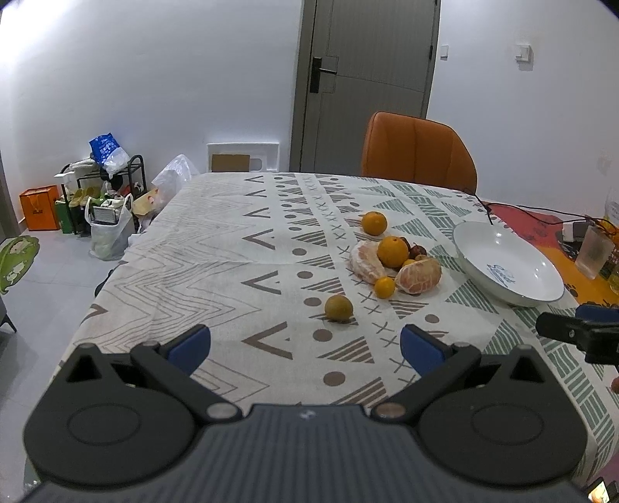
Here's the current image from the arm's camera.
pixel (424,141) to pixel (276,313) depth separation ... 615 millimetres
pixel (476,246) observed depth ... 412 millimetres
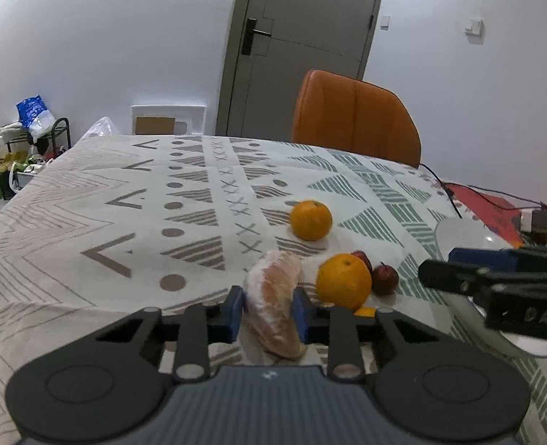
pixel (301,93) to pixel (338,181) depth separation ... 268 millimetres
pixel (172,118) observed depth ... 1418 millimetres
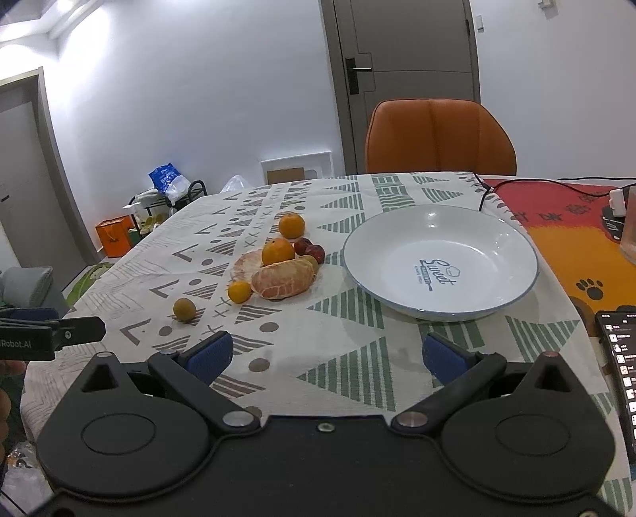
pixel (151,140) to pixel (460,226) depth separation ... 1427 millimetres
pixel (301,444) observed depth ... 49 millimetres
